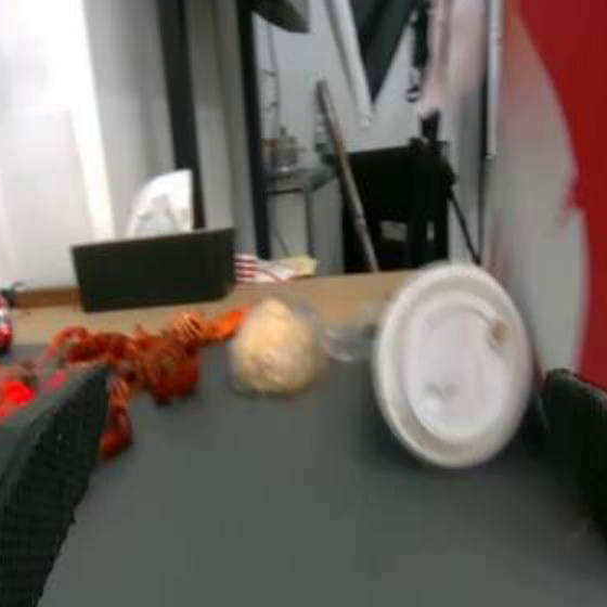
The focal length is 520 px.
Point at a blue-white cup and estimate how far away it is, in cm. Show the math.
Pixel: (451, 361)
Edge pixels: (371, 369), (532, 361)
Size in pixels = √((532 - 371)² + (369 - 361)²) = 161 px
Actual size ≈ 9.0 cm
Depth = focal length · actual size / size in pixels = 520 · 9.0 / 161 = 29.1 cm
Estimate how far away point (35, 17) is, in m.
0.812
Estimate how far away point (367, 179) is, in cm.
262.4
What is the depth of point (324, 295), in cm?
70.4
